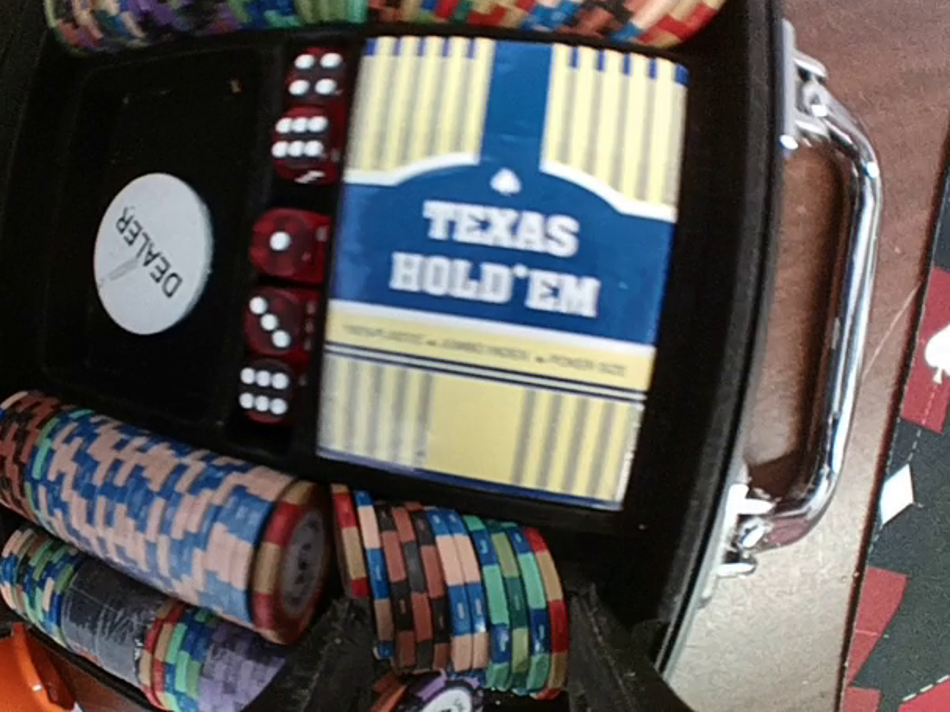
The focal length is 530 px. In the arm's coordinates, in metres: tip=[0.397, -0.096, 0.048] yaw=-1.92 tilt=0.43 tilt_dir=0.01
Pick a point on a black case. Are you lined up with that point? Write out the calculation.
Black case: pixel (14, 326)
Where the gripper would land: (468, 621)
Error right in the image ~ -0.141 m
Error up in the image ~ 0.060 m
Image right, in the arm's axes = (cos(yaw), sin(yaw)) = (cos(-1.92), sin(-1.92)) = (-0.342, -0.940)
Image up, in the arm's axes = (-sin(yaw), cos(yaw)) = (0.940, -0.342)
Move = error right * image right + error up * image up = -0.141 * (-0.342, -0.940) + 0.060 * (0.940, -0.342) = (0.105, 0.112) m
Target = tip + move = (0.397, -0.096) + (0.105, 0.112) = (0.502, 0.016) m
Length of the move = sqrt(0.105**2 + 0.112**2) = 0.154 m
Lined up (within 0.02 m)? 0.154 >= 0.02, so no
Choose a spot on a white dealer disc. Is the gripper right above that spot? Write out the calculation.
White dealer disc: pixel (154, 234)
Where the gripper would land: (468, 621)
Error right in the image ~ -0.095 m
Error up in the image ~ 0.086 m
Image right, in the arm's axes = (cos(yaw), sin(yaw)) = (cos(-1.92), sin(-1.92)) = (-0.342, -0.940)
Image up, in the arm's axes = (-sin(yaw), cos(yaw)) = (0.940, -0.342)
Move = error right * image right + error up * image up = -0.095 * (-0.342, -0.940) + 0.086 * (0.940, -0.342) = (0.113, 0.060) m
Target = tip + move = (0.397, -0.096) + (0.113, 0.060) = (0.510, -0.036) m
Length of the move = sqrt(0.113**2 + 0.060**2) = 0.128 m
Lined up (within 0.02 m)? 0.128 >= 0.02, so no
